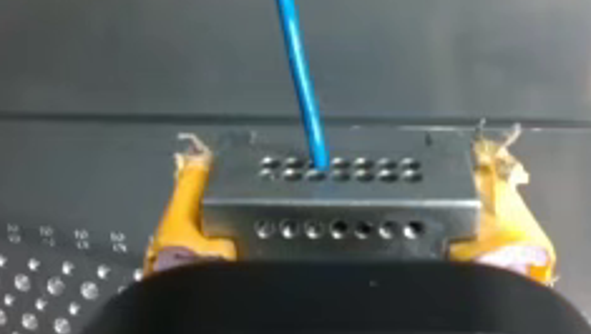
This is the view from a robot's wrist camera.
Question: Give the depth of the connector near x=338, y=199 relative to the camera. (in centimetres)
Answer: 11.4 centimetres

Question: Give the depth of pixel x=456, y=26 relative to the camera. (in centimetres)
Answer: 24.1 centimetres

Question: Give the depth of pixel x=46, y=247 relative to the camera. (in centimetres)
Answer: 35.6 centimetres

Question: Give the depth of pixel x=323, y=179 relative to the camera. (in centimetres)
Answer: 11.9 centimetres

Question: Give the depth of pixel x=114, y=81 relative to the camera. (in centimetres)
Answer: 30.9 centimetres

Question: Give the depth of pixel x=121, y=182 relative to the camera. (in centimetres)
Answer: 32.4 centimetres

